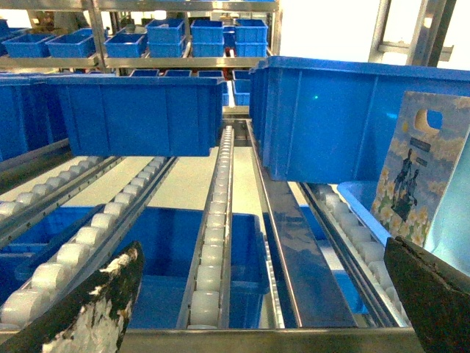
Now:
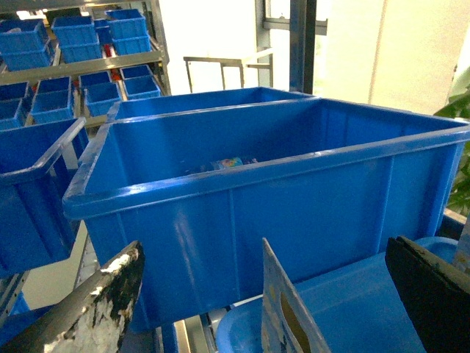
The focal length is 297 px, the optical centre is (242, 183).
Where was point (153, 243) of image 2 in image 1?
[313, 104]
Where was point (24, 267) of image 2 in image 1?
[180, 152]
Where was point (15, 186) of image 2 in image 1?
[196, 86]
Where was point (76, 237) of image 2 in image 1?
[212, 148]
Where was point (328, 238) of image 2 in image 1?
hidden
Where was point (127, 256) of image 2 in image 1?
on the gripper
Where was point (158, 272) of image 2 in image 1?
[308, 129]
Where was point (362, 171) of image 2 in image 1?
out of view
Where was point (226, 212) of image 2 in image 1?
[368, 95]
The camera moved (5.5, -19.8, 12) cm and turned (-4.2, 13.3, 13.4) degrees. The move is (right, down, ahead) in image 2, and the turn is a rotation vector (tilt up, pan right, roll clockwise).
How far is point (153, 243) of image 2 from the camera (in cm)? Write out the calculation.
Same point in image 1: (313, 104)
Lens distortion: small
With the camera's turn undone = (313, 104) rotated by (4.2, -13.3, -13.4) degrees = (221, 76)
Parallax in y = 76 - 243 = -167 px
Pixels from centre = 76 - 183 = -107 px
Depth = (focal length * move down - pixels from centre * move ahead) / parallax = (297 * (-19.8) - (-107) * 12) / (-167) = (-5880.6 - (-1284)) / (-167) = -4596.6 / (-167) = 27.5 cm
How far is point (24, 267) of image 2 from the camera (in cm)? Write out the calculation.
Same point in image 1: (180, 152)
Lens distortion: small
With the camera's turn undone = (180, 152) rotated by (4.2, -13.3, -13.4) degrees = (94, 152)
Parallax in y = 152 - 267 = -115 px
Pixels from centre = 152 - 183 = -31 px
Depth = (focal length * move down - pixels from centre * move ahead) / parallax = (297 * (-19.8) - (-31) * 12) / (-115) = (-5880.6 - (-372)) / (-115) = -5508.6 / (-115) = 47.9 cm
